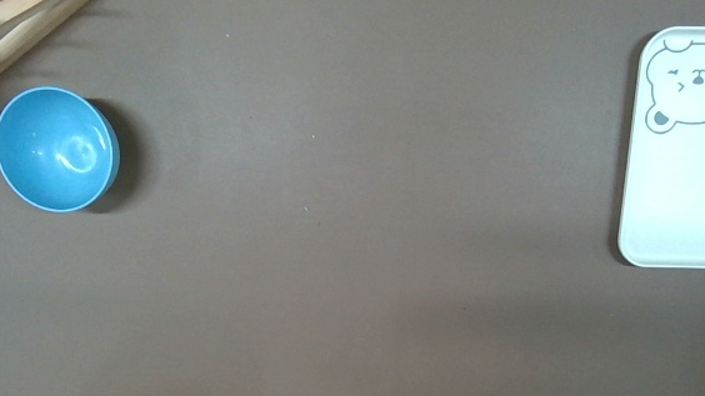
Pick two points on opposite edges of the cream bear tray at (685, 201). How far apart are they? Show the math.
Physical size: about 27.0 cm
Edges: (683, 28), (683, 266)
Size in pixels = 266 - 28 = 238 px
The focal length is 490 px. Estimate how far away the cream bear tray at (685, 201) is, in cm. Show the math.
Depth = focal length * physical size / size in pixels = 490 * 27.0 / 238 = 55.6 cm
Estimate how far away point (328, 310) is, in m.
0.611
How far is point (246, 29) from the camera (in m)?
0.553
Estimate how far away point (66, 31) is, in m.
0.563
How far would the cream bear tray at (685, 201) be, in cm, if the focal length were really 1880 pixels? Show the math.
Depth = focal length * physical size / size in pixels = 1880 * 27.0 / 238 = 213.3 cm
